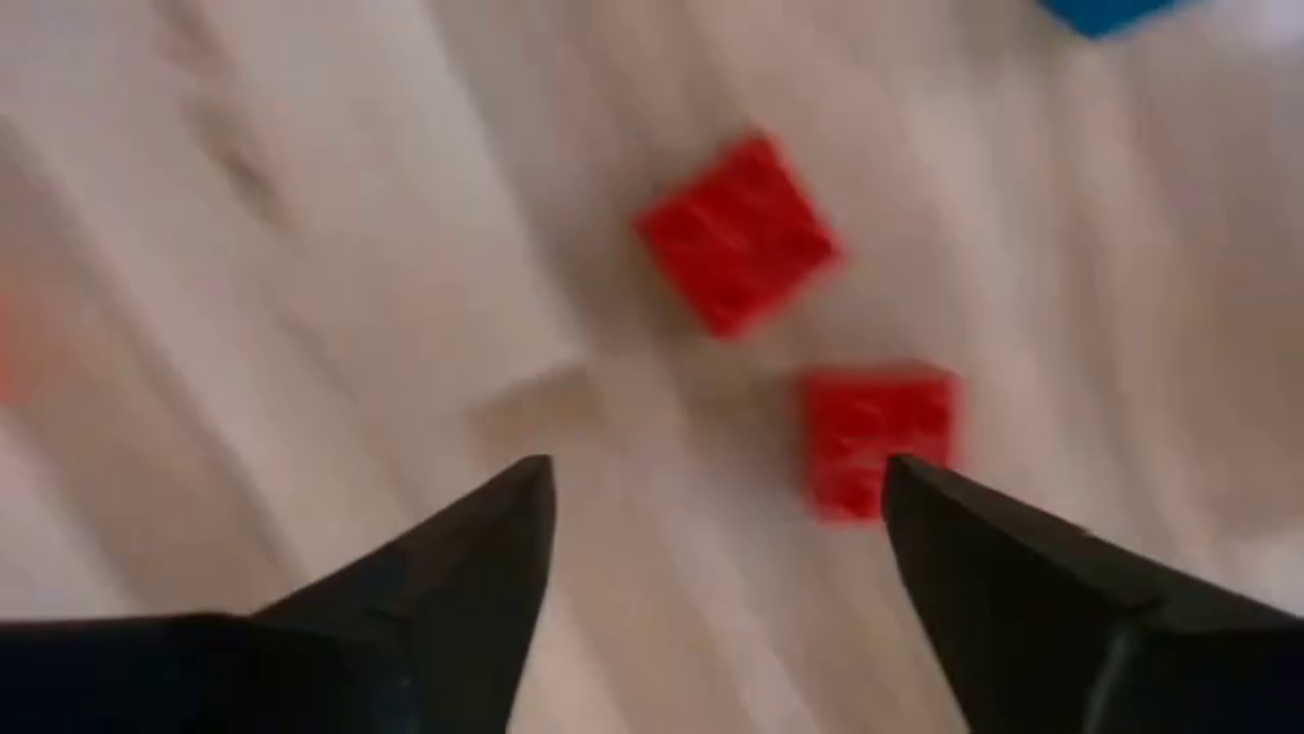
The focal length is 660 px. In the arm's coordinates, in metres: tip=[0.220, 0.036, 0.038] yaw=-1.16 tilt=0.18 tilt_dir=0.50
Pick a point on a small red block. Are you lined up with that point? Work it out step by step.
Small red block: pixel (736, 235)
Going straight down, the gripper lands at: (712, 408)
Gap right in the picture: about 0.003 m
Gap up in the picture: about 0.040 m
Picture right, in the arm's axes = (cos(yaw), sin(yaw)) = (cos(-1.16), sin(-1.16)) = (0.399, -0.917)
Picture up, in the arm's axes = (-sin(yaw), cos(yaw)) = (0.917, 0.399)
Move = gap right * picture right + gap up * picture up = 0.003 * (0.399, -0.917) + 0.040 * (0.917, 0.399) = (0.038, 0.013) m
Goal = tip + move = (0.220, 0.036) + (0.038, 0.013) = (0.258, 0.049) m
Distance to move = sqrt(0.038^2 + 0.013^2) = 0.040 m
Lined up (within 0.02 m)? 0.040 >= 0.02, so no
